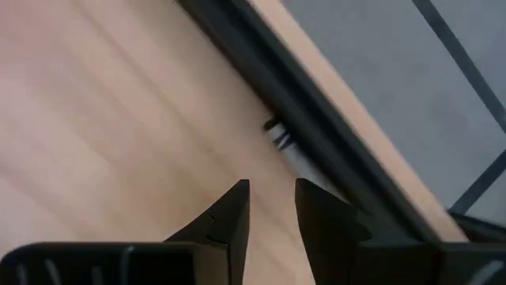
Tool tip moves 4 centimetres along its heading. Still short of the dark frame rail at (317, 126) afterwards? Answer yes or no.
No
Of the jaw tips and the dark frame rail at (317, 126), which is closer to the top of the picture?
The dark frame rail at (317, 126)
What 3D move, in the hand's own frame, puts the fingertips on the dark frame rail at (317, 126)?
Right by 2.0 centimetres; up by 2.1 centimetres; forward by 1.9 centimetres
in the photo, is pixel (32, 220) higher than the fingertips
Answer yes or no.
No
